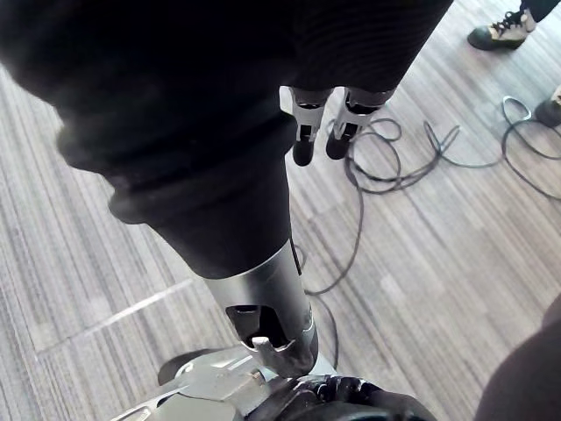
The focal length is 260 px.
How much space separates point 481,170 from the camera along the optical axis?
778 mm

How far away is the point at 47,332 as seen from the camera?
0.526 m

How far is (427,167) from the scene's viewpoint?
76.2cm

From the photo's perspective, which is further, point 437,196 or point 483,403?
point 437,196

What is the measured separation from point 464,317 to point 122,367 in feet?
2.471

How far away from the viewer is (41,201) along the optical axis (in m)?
0.617

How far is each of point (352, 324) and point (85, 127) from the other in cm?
62.9

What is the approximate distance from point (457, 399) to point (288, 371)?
0.626 m

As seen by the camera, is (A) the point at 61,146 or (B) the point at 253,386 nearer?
(A) the point at 61,146

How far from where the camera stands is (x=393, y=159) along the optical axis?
29.93 inches

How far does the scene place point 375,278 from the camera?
0.641 meters

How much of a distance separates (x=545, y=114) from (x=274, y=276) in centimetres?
121.2

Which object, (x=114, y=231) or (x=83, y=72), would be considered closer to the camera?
(x=83, y=72)

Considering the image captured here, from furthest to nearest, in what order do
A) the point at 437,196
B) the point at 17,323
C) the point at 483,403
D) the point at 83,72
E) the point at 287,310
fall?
the point at 437,196, the point at 17,323, the point at 287,310, the point at 483,403, the point at 83,72

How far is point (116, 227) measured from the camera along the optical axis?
0.613m

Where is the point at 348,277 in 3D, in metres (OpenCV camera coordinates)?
(0.175, 0.133, 0.636)

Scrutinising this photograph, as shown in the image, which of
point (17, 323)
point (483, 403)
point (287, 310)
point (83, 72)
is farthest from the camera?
point (17, 323)

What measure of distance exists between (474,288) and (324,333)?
39.5 cm

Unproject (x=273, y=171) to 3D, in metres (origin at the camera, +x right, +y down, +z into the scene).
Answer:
(0.000, -0.018, 0.093)

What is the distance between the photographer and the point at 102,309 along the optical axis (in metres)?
0.553

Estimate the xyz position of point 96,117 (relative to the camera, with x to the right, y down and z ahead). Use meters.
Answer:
(-0.045, -0.026, 0.068)

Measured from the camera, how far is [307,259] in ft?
2.105

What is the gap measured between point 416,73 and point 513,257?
630 mm
